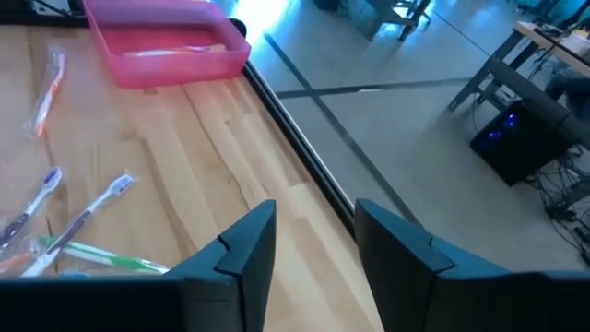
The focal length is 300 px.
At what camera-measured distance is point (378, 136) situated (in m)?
2.167

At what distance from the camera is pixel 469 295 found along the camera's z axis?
50 mm

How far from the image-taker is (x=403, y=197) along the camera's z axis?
1.848 m

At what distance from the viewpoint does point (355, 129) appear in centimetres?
211.9

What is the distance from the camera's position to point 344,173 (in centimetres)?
180.2

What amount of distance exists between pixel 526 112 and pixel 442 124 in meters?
0.586

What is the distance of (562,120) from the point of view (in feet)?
6.694

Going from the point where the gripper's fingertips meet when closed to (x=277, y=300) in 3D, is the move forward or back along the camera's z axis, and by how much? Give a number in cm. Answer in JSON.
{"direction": "forward", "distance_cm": 25.8}

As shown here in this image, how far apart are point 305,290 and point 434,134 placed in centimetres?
238.5

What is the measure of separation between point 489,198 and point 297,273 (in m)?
2.233

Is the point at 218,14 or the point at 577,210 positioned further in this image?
the point at 577,210

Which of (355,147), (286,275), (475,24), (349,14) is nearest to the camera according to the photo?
(286,275)

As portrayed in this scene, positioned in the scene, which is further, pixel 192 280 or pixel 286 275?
pixel 286 275

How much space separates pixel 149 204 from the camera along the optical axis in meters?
0.390

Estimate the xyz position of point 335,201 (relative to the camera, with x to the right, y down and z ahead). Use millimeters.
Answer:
(67, 61, 486)

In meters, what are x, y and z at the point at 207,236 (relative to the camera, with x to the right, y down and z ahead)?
(-0.111, 0.095, 0.389)

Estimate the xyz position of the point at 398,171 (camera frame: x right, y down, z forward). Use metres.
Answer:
(0.700, 0.057, 1.995)

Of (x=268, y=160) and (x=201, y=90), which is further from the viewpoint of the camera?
(x=201, y=90)

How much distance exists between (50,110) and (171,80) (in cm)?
18.5

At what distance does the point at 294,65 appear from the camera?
94.59 inches

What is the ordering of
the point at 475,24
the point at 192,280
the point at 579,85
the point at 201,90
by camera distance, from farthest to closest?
the point at 475,24
the point at 579,85
the point at 201,90
the point at 192,280

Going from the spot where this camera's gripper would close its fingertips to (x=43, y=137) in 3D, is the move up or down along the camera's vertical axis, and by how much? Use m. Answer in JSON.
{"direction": "up", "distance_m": 0.053}

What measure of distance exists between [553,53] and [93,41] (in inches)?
105.71

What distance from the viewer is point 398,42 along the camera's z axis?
11.250 ft

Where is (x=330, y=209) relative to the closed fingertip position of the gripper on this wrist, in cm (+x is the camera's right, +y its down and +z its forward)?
(4.9, 5.6, 37.4)

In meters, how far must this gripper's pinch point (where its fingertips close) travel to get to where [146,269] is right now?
0.300

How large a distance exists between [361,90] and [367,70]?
38.5 cm
